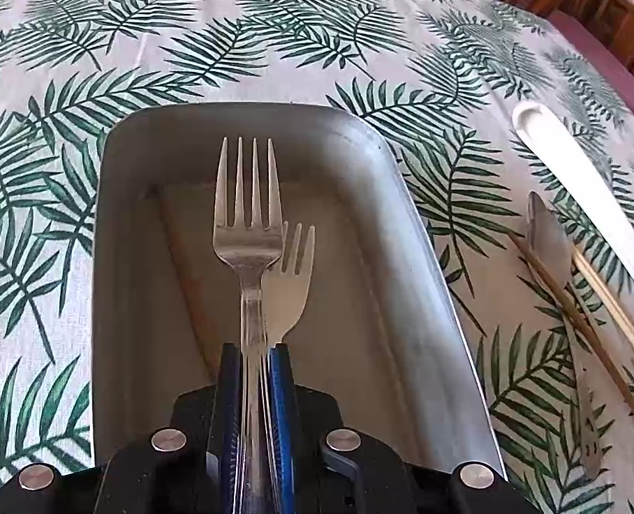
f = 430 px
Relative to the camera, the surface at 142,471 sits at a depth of 0.069 meters.
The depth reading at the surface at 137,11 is 0.309 meters.
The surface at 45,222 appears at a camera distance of 0.183 meters.
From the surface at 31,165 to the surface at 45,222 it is 0.044 meters.
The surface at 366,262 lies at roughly 0.210 meters from the camera.
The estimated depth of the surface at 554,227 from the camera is 0.251 meters.
